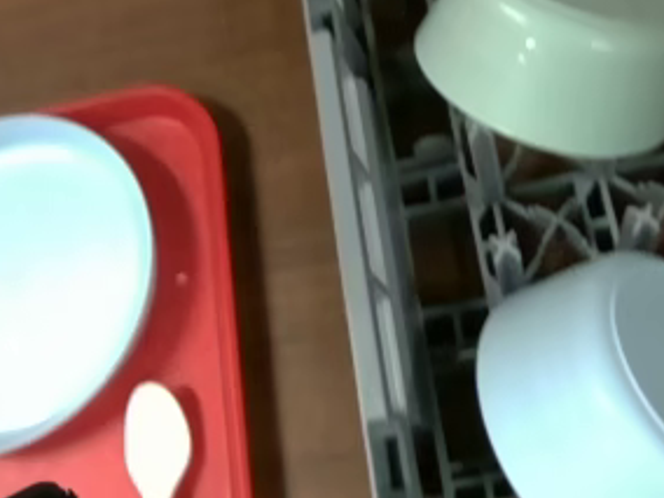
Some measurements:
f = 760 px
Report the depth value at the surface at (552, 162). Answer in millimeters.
approximately 362 millimeters

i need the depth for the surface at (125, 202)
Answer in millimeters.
approximately 434 millimeters

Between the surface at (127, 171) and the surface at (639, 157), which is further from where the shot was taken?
the surface at (127, 171)

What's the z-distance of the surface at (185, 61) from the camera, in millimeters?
approximately 461 millimeters

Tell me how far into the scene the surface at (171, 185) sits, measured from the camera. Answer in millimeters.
approximately 435 millimeters

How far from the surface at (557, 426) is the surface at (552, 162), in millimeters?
approximately 172 millimeters

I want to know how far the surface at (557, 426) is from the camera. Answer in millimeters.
approximately 226 millimeters

